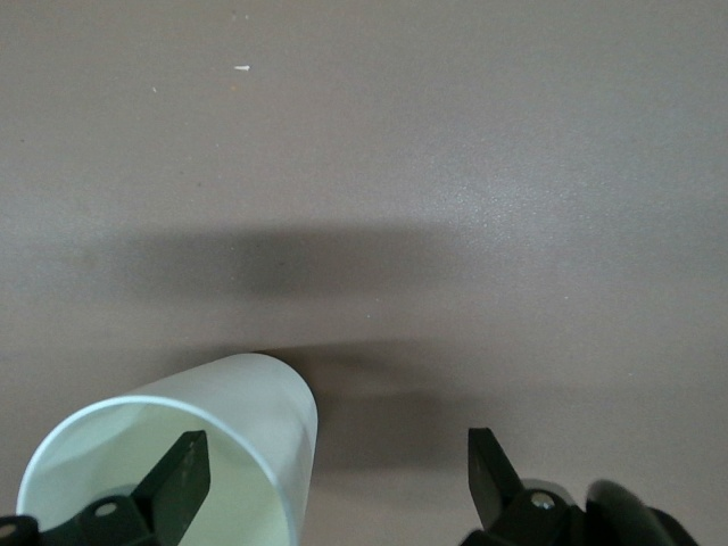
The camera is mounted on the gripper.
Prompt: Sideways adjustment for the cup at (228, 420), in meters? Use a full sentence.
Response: To be in line with the cup at (228, 420), the fingertips should slide 0.025 meters to the left.

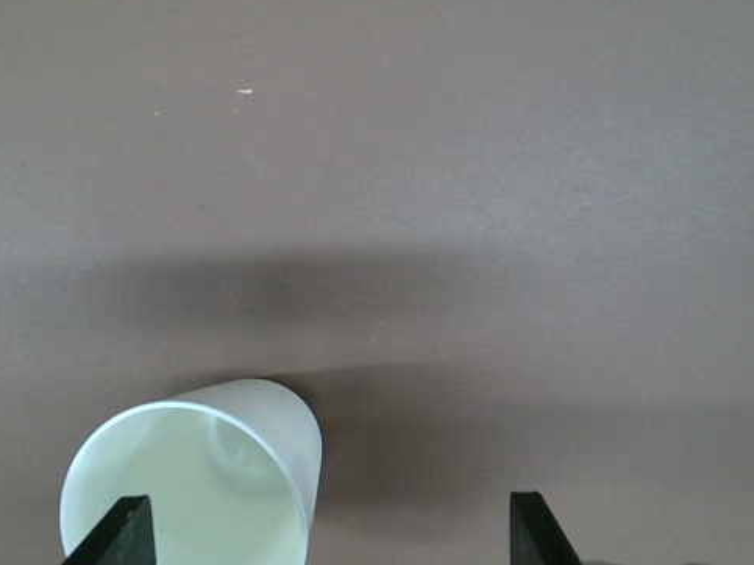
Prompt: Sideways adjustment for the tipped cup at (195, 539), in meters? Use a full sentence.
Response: To be in line with the tipped cup at (195, 539), the fingertips should slide 0.051 meters to the left.

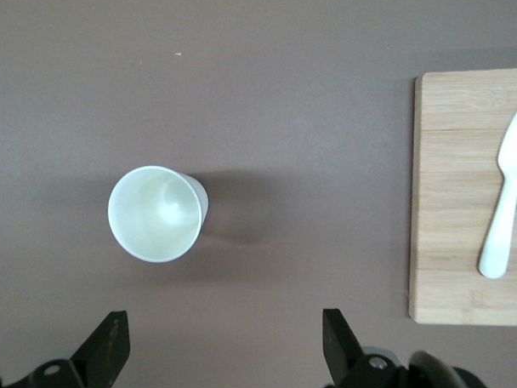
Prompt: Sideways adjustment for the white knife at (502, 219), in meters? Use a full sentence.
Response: To be in line with the white knife at (502, 219), the fingertips should slide 0.247 meters to the right.

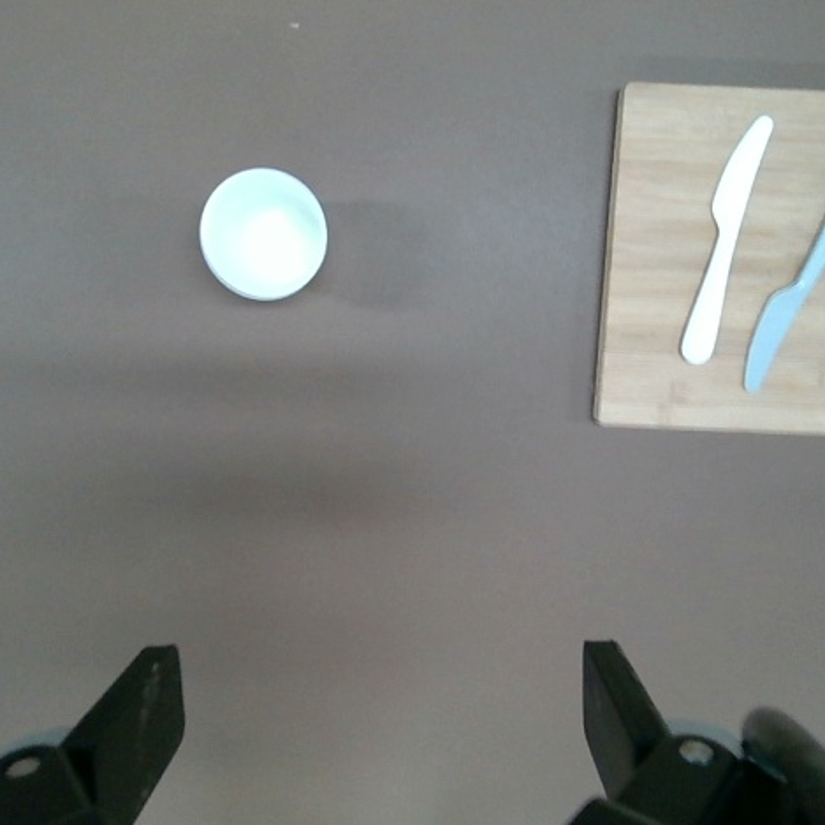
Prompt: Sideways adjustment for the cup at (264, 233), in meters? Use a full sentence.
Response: To be in line with the cup at (264, 233), the fingertips should slide 0.090 meters to the left.

